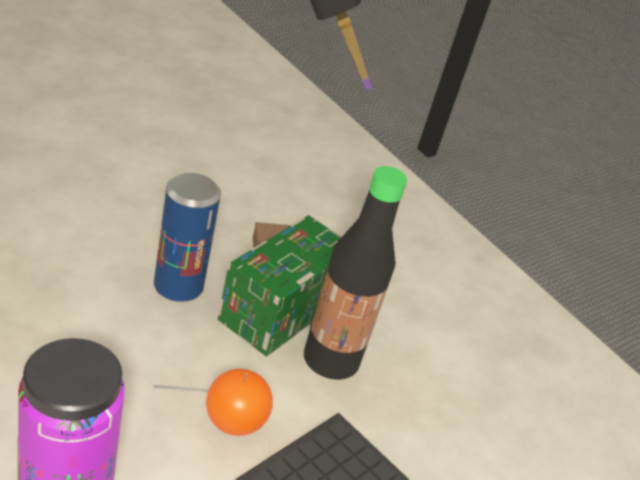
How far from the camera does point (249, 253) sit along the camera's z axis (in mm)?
894

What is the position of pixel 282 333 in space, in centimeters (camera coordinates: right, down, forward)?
(-3.8, 9.4, 90.0)

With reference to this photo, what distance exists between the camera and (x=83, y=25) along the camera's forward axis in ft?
4.395

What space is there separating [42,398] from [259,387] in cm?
22.4

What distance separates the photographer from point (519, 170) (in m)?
2.649

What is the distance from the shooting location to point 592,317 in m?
2.187

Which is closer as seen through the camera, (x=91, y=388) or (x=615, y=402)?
(x=91, y=388)

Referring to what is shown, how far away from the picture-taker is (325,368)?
0.889 m

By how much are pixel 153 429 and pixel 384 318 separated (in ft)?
0.969

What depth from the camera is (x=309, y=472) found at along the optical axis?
0.783m

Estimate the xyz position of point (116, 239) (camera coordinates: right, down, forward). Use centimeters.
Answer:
(-22.4, -0.1, 98.8)

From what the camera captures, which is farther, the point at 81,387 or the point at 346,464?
the point at 346,464

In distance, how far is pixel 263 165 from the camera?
45.63 inches

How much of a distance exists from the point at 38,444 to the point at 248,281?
0.281 meters

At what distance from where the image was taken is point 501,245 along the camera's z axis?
233.7cm

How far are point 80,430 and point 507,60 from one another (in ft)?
9.285

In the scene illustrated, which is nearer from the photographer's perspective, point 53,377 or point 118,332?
point 53,377
